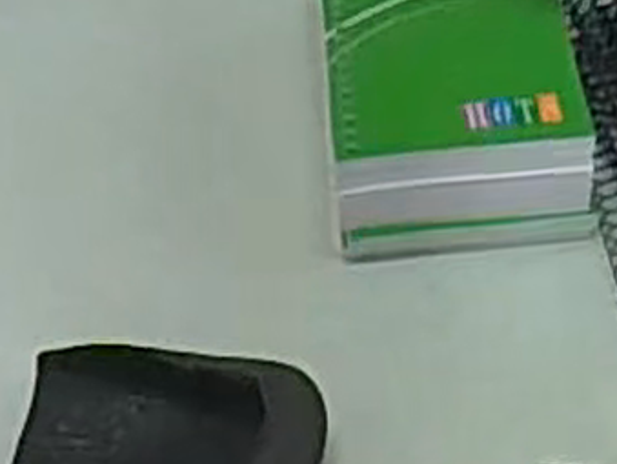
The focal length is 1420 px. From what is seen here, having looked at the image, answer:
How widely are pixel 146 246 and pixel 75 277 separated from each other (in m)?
0.025

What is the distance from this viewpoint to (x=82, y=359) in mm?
421

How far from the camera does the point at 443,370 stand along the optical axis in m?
0.429

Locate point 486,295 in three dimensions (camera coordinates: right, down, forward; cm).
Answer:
(5.6, 2.0, 44.4)

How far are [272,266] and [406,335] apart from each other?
0.052 m

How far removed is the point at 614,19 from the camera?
1.599 ft

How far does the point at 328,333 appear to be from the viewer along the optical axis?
44.2 cm

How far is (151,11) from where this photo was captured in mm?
540

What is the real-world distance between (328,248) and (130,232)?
67mm

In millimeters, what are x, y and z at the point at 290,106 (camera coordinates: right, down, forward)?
(-6, -44, 501)

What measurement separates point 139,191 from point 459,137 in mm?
116

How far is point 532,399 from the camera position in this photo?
0.417 meters

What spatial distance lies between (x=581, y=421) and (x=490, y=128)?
9.5 centimetres

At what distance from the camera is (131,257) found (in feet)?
1.545

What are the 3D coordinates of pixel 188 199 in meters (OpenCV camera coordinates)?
(-0.040, -0.011, 0.483)

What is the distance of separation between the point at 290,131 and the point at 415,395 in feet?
0.376

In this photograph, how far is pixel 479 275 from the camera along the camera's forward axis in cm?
45.0

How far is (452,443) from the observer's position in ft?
1.351
